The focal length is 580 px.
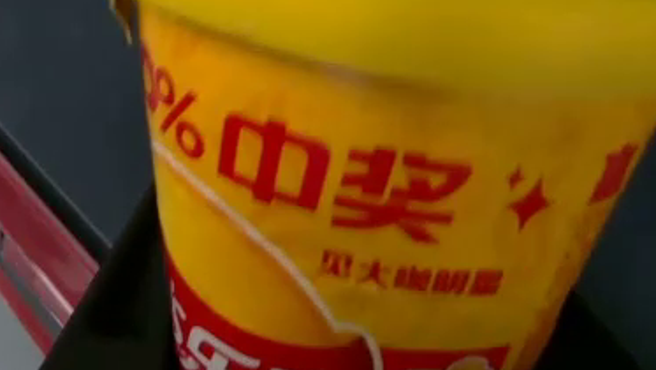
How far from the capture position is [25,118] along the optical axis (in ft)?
1.032

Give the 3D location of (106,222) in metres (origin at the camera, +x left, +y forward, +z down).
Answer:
(0.109, 0.275, 0.019)

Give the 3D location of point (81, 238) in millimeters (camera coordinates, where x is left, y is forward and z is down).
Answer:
(122, 277, 27)

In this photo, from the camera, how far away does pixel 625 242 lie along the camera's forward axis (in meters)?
0.293

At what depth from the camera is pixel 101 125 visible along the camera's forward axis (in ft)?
1.037

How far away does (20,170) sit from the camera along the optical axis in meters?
0.303

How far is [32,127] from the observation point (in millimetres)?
310

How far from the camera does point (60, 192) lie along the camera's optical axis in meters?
0.285

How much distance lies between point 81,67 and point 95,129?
0.190 ft

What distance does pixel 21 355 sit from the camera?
1.103 m

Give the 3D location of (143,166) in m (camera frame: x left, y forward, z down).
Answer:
(0.098, 0.300, -0.010)

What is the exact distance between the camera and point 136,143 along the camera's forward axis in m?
0.309

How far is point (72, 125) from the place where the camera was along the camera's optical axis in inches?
12.36
